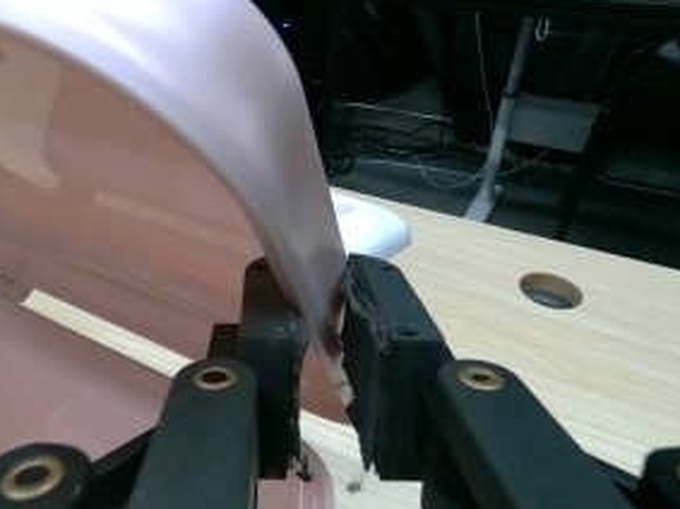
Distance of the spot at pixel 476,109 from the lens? 203.8 centimeters
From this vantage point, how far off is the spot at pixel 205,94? 6.9 centimeters
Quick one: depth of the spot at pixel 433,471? 7.4 centimeters
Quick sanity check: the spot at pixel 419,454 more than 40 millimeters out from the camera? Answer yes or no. Yes
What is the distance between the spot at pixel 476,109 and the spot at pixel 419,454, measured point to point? 209.9 centimeters
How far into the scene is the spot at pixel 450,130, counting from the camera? 220.4 centimeters
